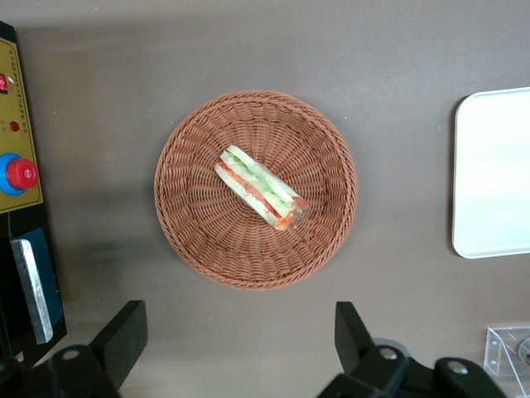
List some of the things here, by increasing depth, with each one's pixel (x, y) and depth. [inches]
- sandwich: [276, 201]; 15.9 in
- wicker basket: [219, 235]; 20.8 in
- white tray: [491, 215]; 20.8 in
- clear acrylic box: [507, 358]; 23.3 in

